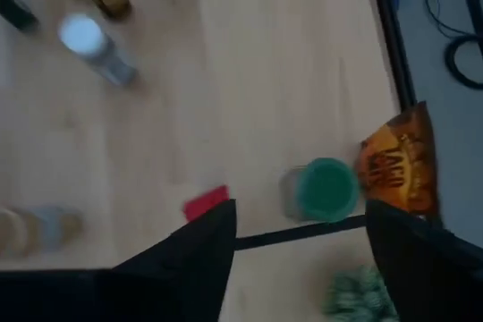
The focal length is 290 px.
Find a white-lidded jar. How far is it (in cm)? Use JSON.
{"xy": [88, 41], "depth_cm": 34.1}
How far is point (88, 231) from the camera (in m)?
0.412
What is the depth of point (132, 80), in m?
0.448
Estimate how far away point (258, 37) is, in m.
0.319
